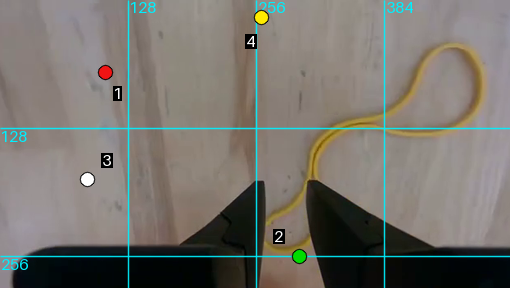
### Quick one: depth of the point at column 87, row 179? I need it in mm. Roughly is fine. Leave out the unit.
145

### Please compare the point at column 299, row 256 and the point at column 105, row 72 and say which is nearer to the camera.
point at column 105, row 72

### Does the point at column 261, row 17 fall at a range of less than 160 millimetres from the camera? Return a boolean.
true

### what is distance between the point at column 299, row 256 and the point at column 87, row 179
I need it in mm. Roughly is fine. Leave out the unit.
132

